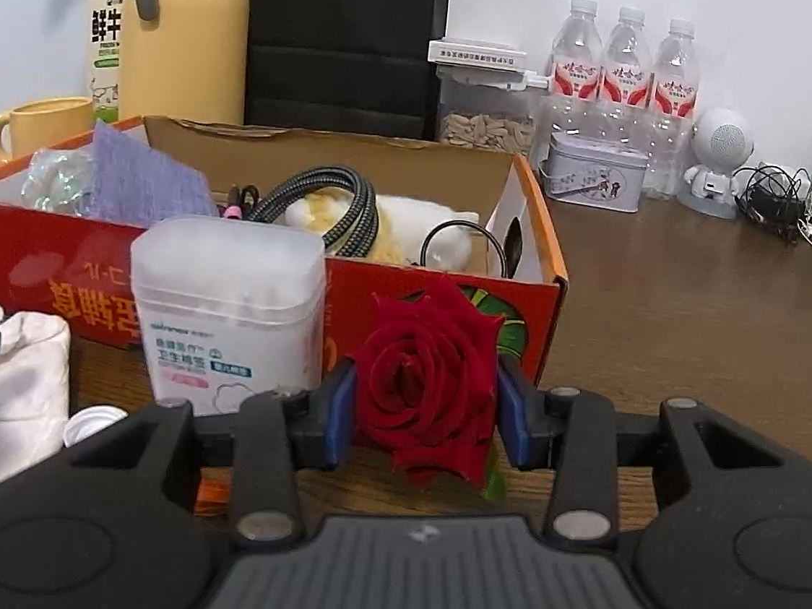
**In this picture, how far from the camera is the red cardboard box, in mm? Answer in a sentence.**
The estimated depth of the red cardboard box from the camera is 215 millimeters.

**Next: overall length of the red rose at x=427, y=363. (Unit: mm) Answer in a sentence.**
The actual length of the red rose at x=427, y=363 is close to 51 millimeters.

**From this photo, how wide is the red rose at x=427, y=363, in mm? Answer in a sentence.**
A gripper closing on the red rose at x=427, y=363 needs an opening of about 33 millimeters.

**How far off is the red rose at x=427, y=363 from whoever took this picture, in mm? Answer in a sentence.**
By my estimate, the red rose at x=427, y=363 is 125 millimeters from the camera.

